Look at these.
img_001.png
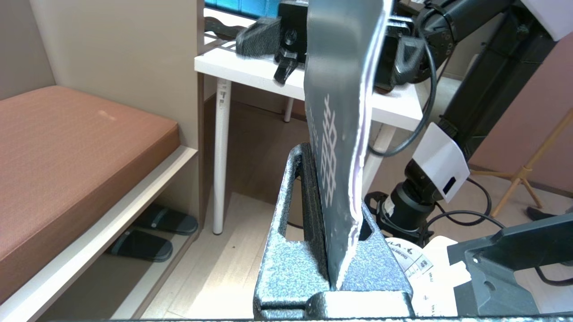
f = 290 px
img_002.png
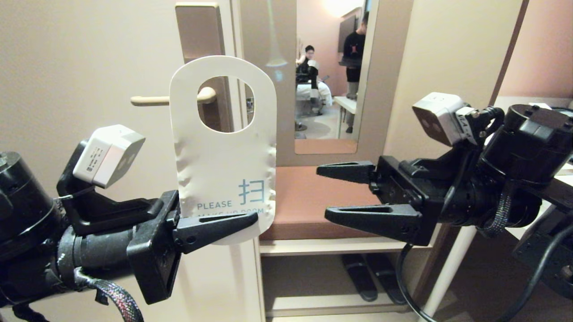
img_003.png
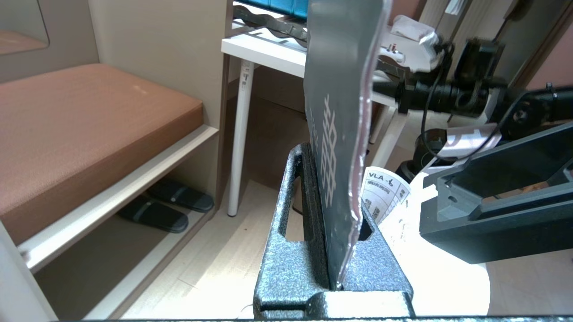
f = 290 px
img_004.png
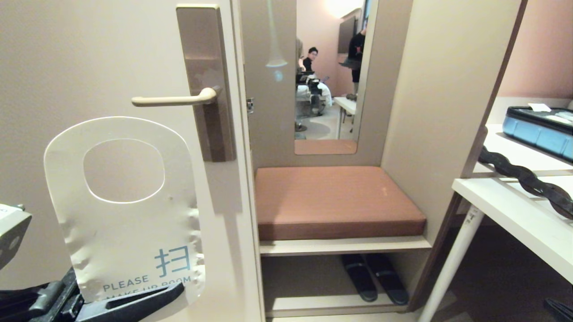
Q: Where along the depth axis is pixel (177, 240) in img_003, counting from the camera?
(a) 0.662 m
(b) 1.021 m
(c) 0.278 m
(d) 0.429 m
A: (b)
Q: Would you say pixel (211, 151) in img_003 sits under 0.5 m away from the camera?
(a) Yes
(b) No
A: (b)
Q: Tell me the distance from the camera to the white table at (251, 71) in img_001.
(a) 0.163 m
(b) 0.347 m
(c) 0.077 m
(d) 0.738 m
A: (d)
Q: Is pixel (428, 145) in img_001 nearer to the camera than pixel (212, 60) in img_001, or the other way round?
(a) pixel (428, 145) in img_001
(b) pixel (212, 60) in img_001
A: (a)
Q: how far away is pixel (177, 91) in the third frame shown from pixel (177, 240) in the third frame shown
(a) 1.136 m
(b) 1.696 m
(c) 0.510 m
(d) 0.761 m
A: (c)
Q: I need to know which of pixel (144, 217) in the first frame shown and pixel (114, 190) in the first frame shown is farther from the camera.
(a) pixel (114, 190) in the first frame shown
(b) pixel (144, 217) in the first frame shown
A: (b)
